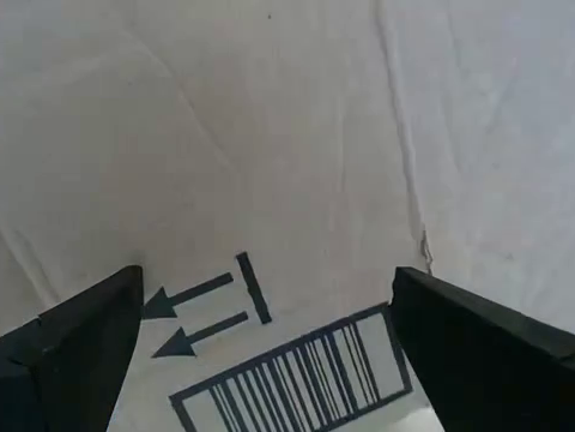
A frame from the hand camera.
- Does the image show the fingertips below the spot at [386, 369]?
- No.
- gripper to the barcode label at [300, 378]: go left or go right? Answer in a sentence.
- The lateral correction needed for the barcode label at [300, 378] is to the right.
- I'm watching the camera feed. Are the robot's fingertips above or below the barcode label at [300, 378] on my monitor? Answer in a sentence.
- In the 2D image, the robot's fingertips are above the barcode label at [300, 378].
